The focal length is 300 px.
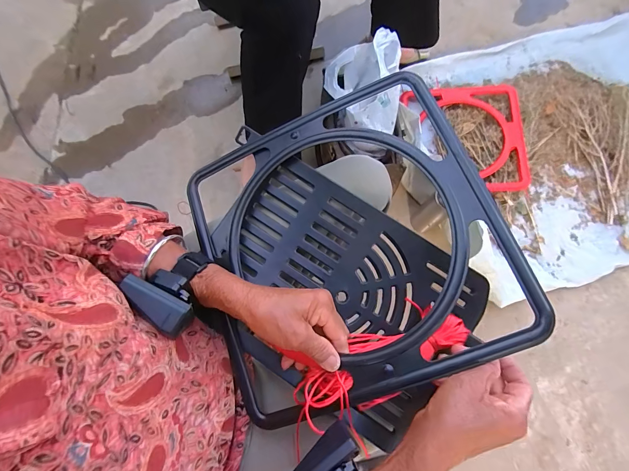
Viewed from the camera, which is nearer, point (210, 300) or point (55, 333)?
point (55, 333)

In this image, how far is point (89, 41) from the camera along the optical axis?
113.7cm

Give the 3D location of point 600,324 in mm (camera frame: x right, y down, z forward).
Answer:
(765, 240, 810)

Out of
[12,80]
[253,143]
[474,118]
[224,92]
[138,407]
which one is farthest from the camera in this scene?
[12,80]

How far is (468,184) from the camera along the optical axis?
316mm

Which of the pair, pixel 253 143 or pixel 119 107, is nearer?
pixel 253 143

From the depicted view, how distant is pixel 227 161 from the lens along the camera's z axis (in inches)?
15.64

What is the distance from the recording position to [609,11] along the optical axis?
1.061 metres

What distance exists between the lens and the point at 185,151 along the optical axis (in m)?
0.953

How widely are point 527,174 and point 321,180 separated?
0.753m

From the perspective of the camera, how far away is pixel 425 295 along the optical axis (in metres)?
0.374

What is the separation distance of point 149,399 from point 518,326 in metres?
0.868

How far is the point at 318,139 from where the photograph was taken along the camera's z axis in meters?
0.370

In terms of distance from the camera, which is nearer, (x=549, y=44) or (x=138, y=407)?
(x=138, y=407)

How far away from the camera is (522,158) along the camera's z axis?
0.863m

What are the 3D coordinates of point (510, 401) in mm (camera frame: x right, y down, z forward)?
(176, 148, 270)

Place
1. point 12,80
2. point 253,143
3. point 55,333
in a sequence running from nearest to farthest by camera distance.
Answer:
point 55,333 < point 253,143 < point 12,80

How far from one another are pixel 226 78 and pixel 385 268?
0.930 meters

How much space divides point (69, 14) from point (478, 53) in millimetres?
1576

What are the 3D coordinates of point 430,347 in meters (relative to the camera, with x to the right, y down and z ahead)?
(0.130, 0.126, 0.340)

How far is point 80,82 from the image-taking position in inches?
43.18

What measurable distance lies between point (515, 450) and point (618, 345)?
396 mm

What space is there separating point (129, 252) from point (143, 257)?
0.045 ft
